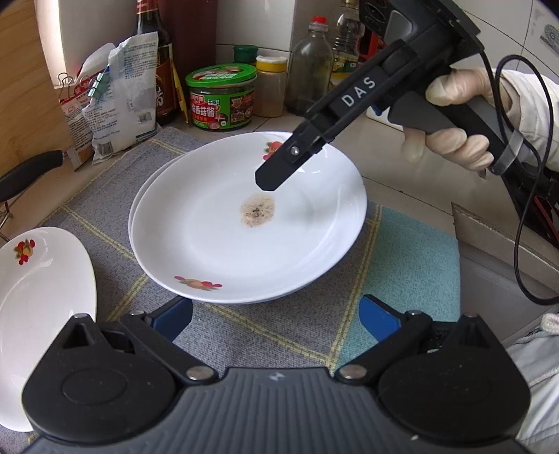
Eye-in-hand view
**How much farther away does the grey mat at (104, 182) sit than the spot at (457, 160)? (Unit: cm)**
9.5 centimeters

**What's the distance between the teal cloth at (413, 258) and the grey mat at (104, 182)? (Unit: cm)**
34.9 centimeters

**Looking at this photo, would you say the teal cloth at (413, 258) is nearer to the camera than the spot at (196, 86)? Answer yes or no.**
yes

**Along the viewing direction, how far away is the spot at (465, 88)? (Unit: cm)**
12.2 centimeters

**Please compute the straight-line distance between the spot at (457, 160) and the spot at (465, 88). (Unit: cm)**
6.0 centimeters

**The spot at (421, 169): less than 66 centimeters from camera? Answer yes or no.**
yes

